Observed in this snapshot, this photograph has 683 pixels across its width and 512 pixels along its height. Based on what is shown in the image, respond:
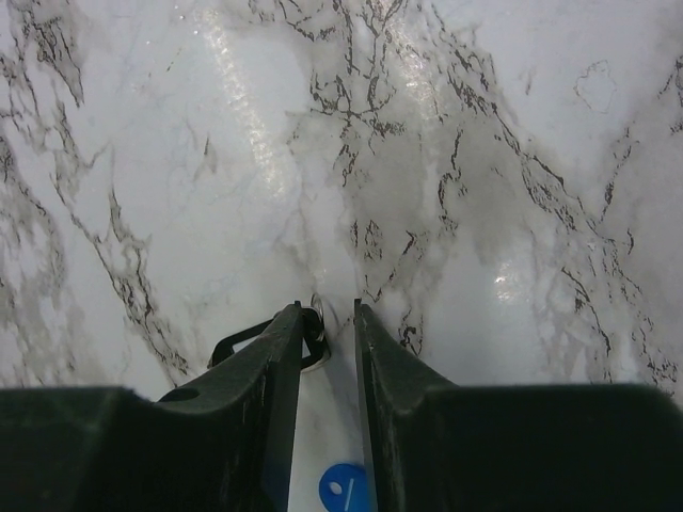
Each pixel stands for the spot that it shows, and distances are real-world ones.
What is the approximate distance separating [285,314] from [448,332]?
0.186 feet

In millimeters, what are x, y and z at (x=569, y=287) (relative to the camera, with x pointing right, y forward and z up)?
(73, 135, -9)

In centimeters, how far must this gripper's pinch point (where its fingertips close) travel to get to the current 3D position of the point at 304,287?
1.5

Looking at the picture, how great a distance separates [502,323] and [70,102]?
0.197 m

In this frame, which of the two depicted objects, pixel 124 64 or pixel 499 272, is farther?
pixel 124 64

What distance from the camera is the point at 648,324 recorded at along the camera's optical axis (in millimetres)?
130

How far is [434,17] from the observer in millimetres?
139

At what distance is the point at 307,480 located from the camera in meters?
0.163

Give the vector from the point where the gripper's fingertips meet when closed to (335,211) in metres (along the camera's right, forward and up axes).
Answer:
(0.003, 0.004, 0.037)

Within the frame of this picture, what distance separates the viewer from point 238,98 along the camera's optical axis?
0.159 m

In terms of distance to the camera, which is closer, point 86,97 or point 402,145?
point 402,145

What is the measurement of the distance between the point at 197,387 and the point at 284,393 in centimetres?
3.0

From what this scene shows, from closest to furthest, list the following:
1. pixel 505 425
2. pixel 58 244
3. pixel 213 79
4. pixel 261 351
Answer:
pixel 505 425
pixel 261 351
pixel 213 79
pixel 58 244

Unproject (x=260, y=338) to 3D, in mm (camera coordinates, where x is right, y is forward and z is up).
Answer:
(-22, 110, -21)

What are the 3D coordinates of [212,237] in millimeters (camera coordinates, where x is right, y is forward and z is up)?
(-52, 166, 8)

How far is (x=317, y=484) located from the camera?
16.2 centimetres

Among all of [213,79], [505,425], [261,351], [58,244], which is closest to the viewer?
[505,425]

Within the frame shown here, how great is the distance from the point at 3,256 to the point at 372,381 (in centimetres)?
20.2

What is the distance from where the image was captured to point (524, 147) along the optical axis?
135 millimetres

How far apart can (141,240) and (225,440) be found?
141mm

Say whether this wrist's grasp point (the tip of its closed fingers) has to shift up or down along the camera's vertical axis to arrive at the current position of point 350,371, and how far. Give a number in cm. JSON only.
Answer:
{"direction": "down", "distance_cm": 2.2}

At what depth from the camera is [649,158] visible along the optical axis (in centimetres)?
12.7

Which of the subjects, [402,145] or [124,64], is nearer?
[402,145]

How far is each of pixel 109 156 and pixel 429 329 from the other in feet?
0.489

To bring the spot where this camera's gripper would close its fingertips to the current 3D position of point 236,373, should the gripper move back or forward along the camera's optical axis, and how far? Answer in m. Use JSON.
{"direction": "back", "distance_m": 0.063}

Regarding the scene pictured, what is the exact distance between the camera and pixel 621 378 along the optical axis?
0.133 m

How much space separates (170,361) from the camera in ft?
0.576
